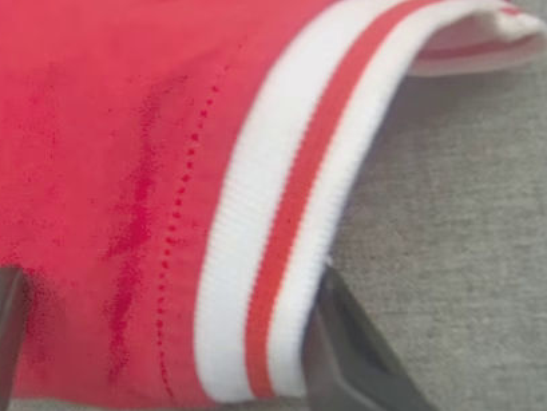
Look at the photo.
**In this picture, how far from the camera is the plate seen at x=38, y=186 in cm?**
no plate in this image

**What's the camera depth reading for the cuff seen at x=292, y=225 in cm?**
8.9

